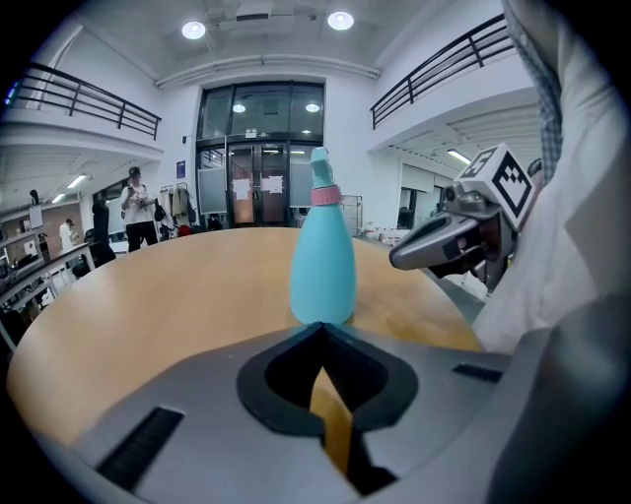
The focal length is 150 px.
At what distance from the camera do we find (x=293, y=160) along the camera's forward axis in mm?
3038

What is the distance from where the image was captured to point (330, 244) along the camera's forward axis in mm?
125

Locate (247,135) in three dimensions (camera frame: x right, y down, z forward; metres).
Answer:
(-1.533, -2.613, 2.633)

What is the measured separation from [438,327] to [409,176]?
4.37 meters

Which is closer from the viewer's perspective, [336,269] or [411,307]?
[336,269]

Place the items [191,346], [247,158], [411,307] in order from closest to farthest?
1. [191,346]
2. [411,307]
3. [247,158]

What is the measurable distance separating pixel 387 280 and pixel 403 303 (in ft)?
0.23

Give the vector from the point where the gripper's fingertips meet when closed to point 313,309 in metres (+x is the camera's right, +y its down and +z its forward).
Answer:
(-0.012, 0.002, 0.027)

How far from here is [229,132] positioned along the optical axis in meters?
2.55

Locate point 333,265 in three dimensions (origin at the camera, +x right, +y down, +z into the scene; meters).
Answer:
(0.014, 0.011, 0.127)

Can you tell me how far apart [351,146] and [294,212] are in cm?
192.5

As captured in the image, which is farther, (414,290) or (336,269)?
(414,290)

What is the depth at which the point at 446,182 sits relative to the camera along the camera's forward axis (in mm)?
3386

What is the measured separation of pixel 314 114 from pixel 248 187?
7.474ft

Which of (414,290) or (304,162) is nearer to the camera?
(414,290)

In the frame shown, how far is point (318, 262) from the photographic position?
126 millimetres

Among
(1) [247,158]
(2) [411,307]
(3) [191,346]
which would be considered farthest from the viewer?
(1) [247,158]

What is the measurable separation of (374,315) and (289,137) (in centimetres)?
381.2

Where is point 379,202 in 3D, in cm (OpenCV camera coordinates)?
(145.6, -117.6, 324.0)

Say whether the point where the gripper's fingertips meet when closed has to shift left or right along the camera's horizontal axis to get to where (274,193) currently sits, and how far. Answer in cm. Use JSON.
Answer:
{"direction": "left", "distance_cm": 95.3}

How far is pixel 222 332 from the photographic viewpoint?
13.6cm

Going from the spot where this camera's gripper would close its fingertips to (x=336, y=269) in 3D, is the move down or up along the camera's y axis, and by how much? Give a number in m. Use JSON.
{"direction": "up", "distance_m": 0.039}

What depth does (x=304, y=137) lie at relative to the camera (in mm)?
2858

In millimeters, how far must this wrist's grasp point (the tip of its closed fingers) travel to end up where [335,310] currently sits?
32

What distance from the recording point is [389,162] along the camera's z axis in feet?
9.79

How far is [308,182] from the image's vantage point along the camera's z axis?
3.21 m

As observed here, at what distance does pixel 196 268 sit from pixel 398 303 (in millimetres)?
393
